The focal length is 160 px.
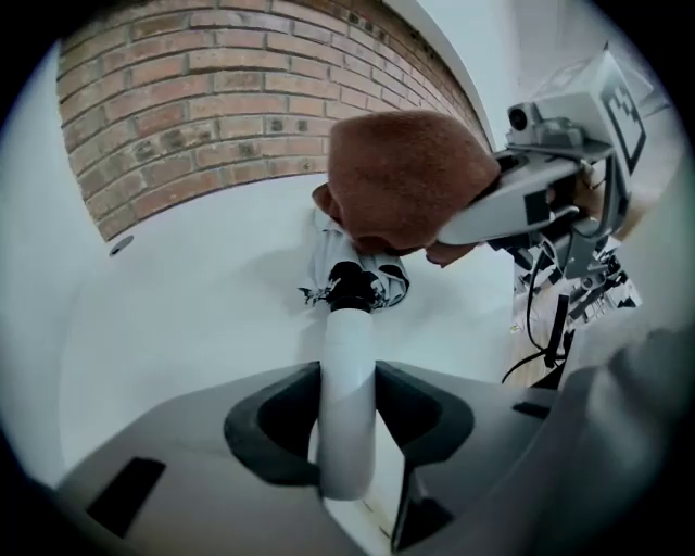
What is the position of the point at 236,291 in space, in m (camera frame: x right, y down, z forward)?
(-0.116, 0.013, 0.149)

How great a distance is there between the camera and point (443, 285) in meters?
0.197

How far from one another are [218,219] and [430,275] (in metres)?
0.357

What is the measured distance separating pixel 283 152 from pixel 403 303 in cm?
51.2

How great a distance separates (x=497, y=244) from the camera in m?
0.122

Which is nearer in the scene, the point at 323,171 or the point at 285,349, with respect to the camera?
the point at 285,349

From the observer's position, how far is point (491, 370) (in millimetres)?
121

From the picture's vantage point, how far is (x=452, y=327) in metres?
0.154

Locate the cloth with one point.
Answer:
(407,179)

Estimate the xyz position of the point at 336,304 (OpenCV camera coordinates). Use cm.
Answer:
(-0.9, 1.7, 10.7)

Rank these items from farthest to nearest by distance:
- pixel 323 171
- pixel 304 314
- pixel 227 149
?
1. pixel 323 171
2. pixel 227 149
3. pixel 304 314

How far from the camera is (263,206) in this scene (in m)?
0.284

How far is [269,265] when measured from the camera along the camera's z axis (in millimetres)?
179

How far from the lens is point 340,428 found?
0.219ft

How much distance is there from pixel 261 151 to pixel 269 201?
20.0 centimetres

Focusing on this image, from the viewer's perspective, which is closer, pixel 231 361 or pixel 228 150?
pixel 231 361

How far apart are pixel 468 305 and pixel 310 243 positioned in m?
0.222

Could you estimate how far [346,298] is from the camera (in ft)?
0.353
